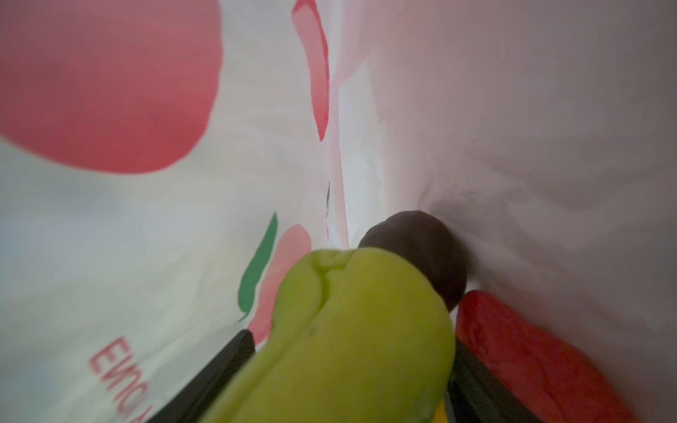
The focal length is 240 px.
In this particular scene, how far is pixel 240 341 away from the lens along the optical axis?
0.084m

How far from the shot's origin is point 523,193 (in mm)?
90

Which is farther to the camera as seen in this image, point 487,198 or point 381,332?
point 487,198

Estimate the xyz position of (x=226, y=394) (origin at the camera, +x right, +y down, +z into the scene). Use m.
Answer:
(-0.031, 0.045, 0.061)

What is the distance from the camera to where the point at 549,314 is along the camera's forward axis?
0.091 metres

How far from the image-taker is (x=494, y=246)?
0.109 meters

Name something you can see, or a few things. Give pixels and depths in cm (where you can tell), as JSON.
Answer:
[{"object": "bag", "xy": [512, 109]}, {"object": "plum", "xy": [421, 252], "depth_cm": 11.8}, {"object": "pear", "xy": [348, 330]}, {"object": "red fruit", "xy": [531, 359], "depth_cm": 8.6}]

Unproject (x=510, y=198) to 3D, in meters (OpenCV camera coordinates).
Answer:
(0.066, -0.003, 0.095)

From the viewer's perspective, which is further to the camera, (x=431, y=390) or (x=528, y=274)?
(x=528, y=274)

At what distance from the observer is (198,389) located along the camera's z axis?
6.4 centimetres

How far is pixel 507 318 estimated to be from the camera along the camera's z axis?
0.335 ft

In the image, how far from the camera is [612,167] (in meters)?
0.064

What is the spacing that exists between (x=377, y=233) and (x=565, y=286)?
0.080 m

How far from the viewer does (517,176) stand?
0.296 ft

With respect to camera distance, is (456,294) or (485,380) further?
(456,294)

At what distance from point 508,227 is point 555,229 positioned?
18mm

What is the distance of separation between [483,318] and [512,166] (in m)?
0.063

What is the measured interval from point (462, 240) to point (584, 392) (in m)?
0.066
